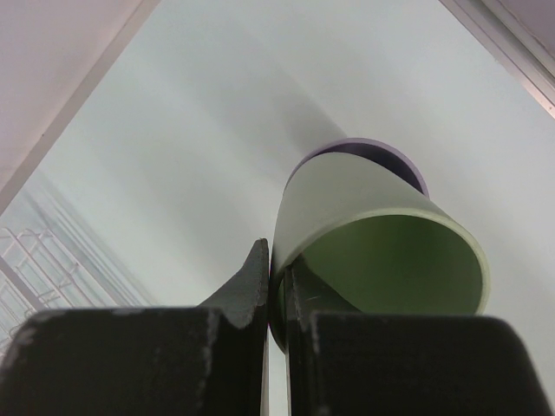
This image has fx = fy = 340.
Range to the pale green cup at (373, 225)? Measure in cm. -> Roughly 18.6 cm from the viewpoint.
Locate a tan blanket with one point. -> This photo doesn't show any tan blanket.
